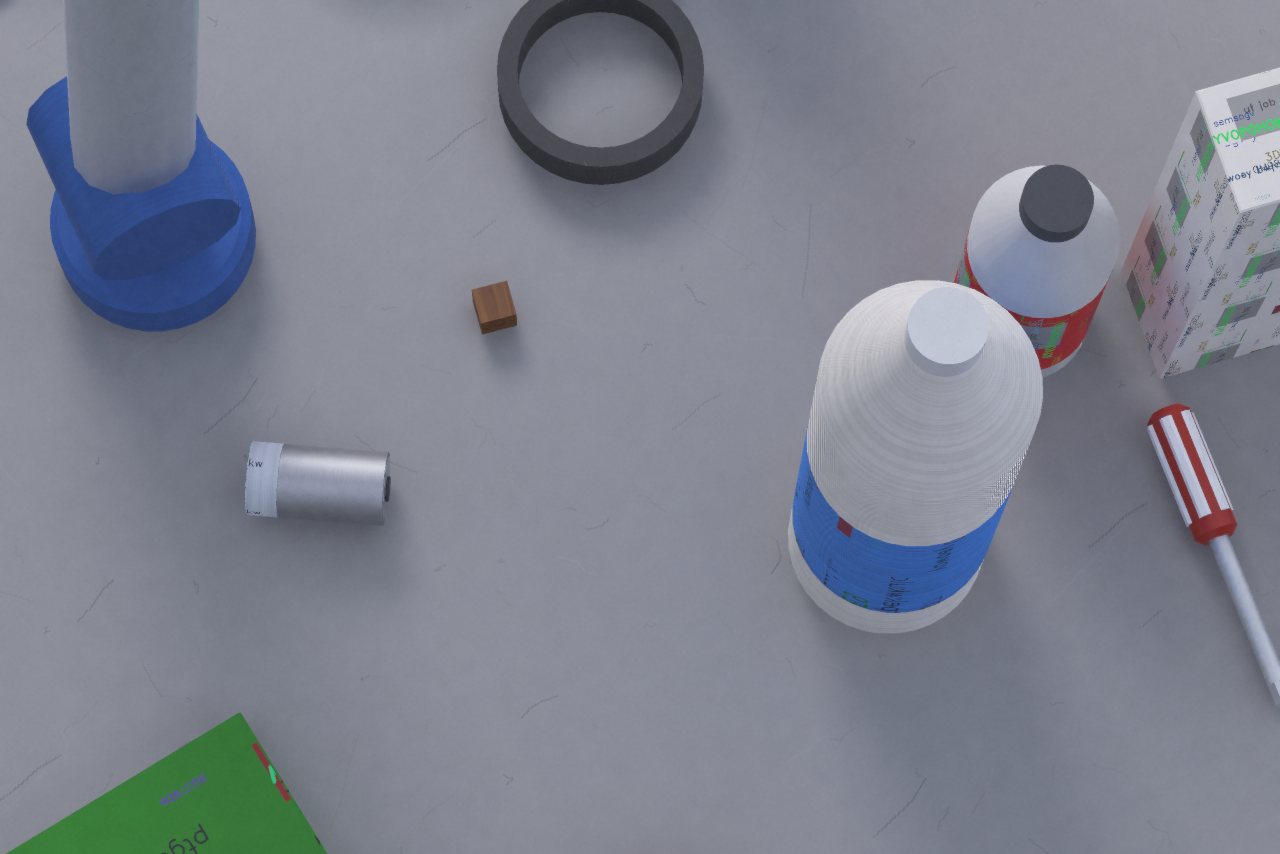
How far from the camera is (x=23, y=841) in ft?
5.487

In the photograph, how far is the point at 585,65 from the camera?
5.831 feet

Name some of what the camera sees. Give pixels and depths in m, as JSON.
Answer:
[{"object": "bottle", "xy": [1043, 255], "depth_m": 1.614}, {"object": "battery", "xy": [317, 483], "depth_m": 1.686}]

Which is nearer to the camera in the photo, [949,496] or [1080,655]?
[949,496]

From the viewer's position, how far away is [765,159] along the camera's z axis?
1.765 meters

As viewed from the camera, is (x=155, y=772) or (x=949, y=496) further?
(x=155, y=772)

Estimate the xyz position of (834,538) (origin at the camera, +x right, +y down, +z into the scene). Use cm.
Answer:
(8.1, 4.6, 159.2)

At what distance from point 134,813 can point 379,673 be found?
0.126 meters

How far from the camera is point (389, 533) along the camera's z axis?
1.713 metres

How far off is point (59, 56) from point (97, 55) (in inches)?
11.32

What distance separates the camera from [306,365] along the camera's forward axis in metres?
1.735

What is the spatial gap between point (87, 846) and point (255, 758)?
8.1 cm

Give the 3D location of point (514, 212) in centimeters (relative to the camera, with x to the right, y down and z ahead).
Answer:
(-5.7, -9.8, 175.7)

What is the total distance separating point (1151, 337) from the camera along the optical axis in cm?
172.9

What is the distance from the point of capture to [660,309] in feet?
5.723

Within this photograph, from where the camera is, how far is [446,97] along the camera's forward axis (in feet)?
5.813

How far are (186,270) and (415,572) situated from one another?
0.169m

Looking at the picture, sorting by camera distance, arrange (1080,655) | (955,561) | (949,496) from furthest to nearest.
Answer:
1. (1080,655)
2. (955,561)
3. (949,496)
